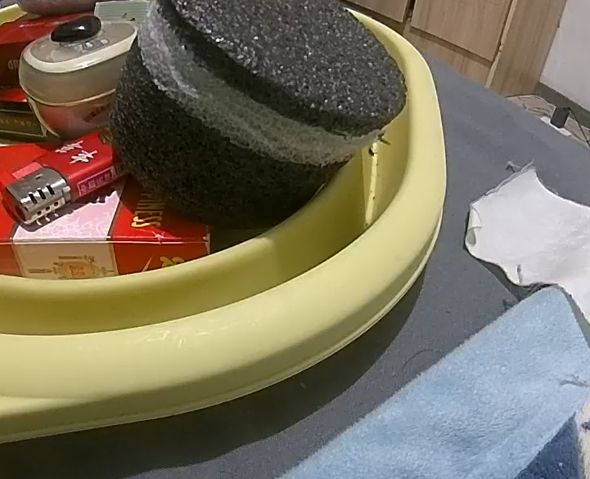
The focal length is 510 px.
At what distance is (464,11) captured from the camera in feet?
5.049

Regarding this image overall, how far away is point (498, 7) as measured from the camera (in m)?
1.446

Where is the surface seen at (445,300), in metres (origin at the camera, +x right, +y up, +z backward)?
(0.051, -0.019, -0.168)

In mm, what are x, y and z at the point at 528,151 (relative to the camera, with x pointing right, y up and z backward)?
(126, 53, -256)

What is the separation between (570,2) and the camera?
1.584 m

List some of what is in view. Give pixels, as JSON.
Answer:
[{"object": "white cloth", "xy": [565, 250]}, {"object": "pale yellow basin", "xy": [113, 364]}]

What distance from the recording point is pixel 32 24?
20.8cm

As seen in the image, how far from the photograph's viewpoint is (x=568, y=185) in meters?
0.238

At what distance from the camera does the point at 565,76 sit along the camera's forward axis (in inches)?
68.14

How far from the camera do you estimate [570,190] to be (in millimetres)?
236

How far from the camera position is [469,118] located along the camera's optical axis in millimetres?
271
